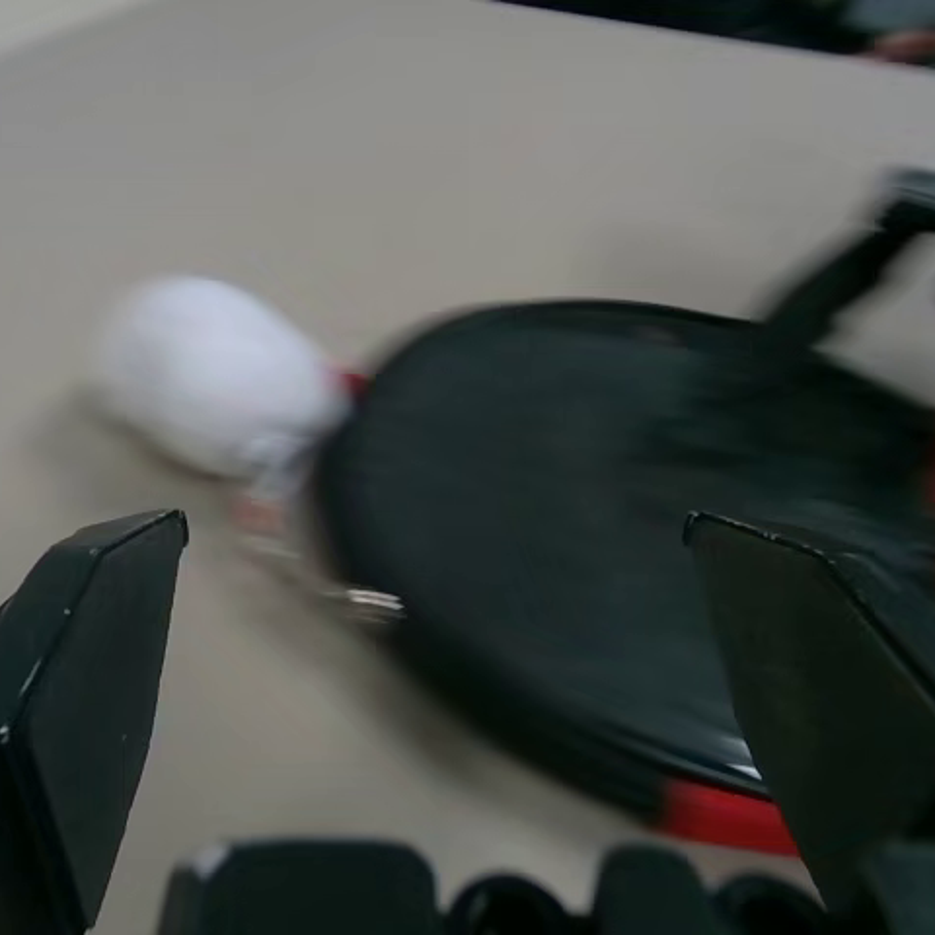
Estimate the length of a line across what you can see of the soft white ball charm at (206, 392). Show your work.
Actual size ≈ 5.2 cm
Edges: (166, 451), (268, 306)
Apparent size = √((268 - 166)² + (451 - 306)²) = 177 px
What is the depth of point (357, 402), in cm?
22.4
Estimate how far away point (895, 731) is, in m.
0.06
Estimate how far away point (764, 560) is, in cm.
8.6
